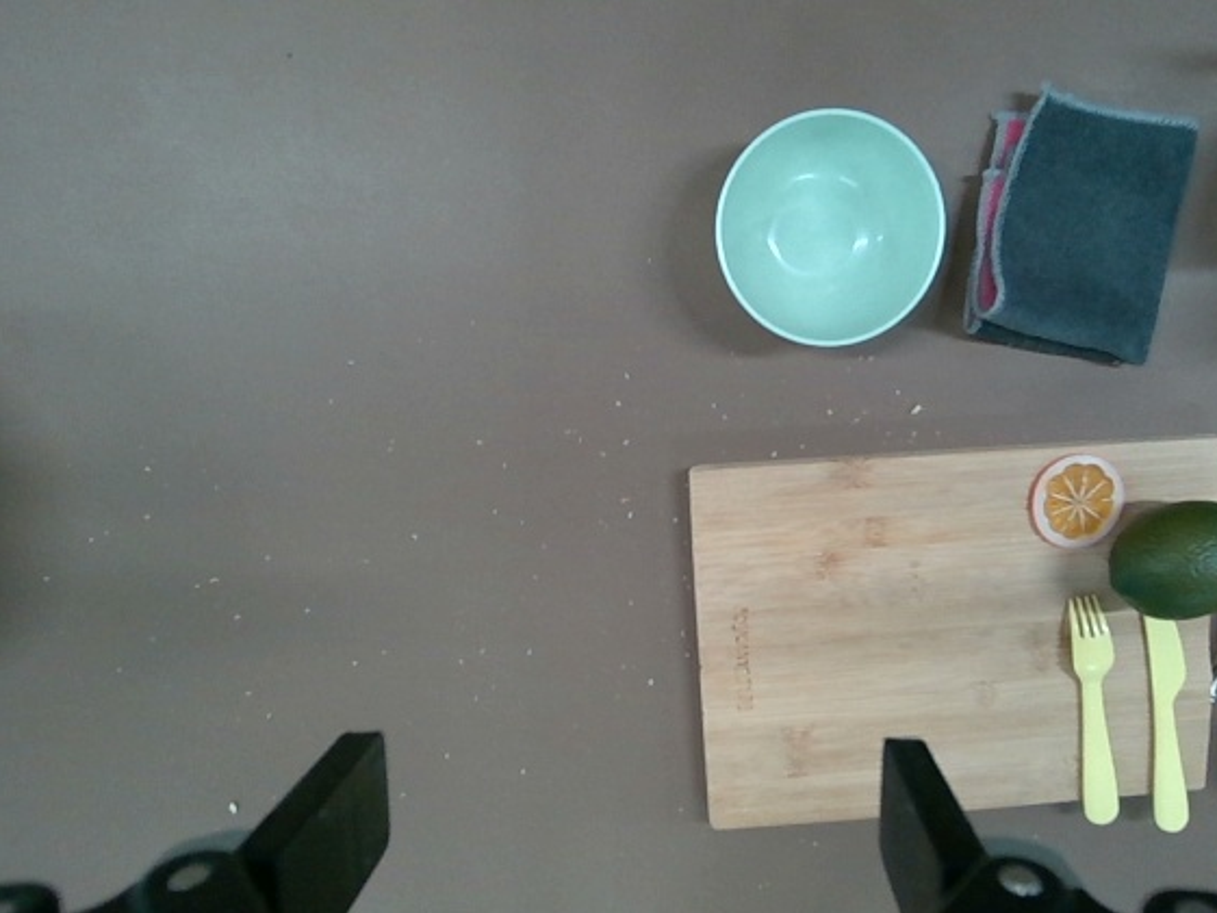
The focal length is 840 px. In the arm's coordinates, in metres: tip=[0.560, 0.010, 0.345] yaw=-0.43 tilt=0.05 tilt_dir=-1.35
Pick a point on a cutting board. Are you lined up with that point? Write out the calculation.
Cutting board: at (881, 595)
Spot straight below the gripper: (655, 460)
Error right in the image: about 0.137 m
Error up in the image: about -0.082 m
Image right, in the arm's axes = (cos(yaw), sin(yaw)) = (cos(-0.43), sin(-0.43)) = (0.909, -0.417)
Image up, in the arm's axes = (-sin(yaw), cos(yaw)) = (0.417, 0.909)
Move = error right * image right + error up * image up = 0.137 * (0.909, -0.417) + (-0.082) * (0.417, 0.909) = (0.090, -0.132) m
Goal = tip + move = (0.560, 0.010) + (0.090, -0.132) = (0.650, -0.122) m
Distance to move = sqrt(0.090^2 + (-0.132)^2) = 0.160 m
Lined up (within 0.02 m)? 0.160 >= 0.02, so no
